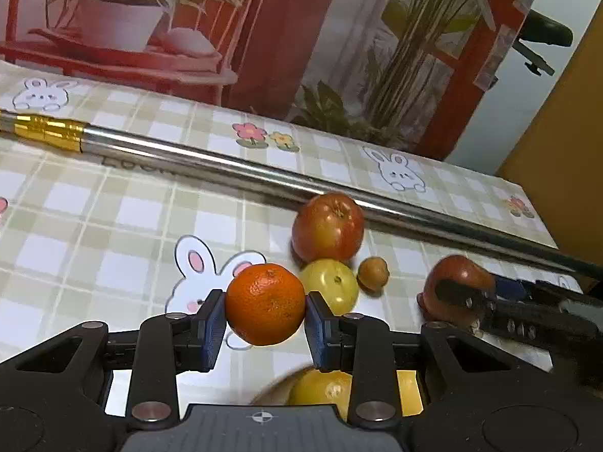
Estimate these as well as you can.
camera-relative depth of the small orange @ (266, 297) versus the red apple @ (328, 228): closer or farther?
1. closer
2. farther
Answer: 1. closer
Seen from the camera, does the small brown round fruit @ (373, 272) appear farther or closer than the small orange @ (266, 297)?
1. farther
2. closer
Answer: 1. farther
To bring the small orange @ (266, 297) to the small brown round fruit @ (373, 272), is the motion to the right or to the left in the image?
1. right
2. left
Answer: 1. right
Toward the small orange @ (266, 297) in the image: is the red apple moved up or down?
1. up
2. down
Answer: 2. down
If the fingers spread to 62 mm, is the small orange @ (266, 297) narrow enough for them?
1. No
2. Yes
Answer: 2. Yes
